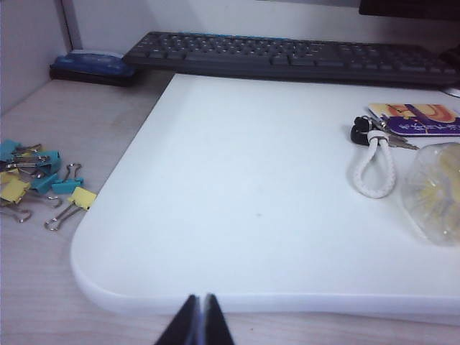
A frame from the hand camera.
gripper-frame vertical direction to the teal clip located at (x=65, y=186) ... down
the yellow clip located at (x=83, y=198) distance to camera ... 30.5 cm
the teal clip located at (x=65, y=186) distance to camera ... 31.8 cm
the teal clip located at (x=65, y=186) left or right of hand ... left
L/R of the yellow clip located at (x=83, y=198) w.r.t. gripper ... left
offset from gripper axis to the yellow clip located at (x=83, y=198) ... left: 13.4 cm, down: 8.9 cm
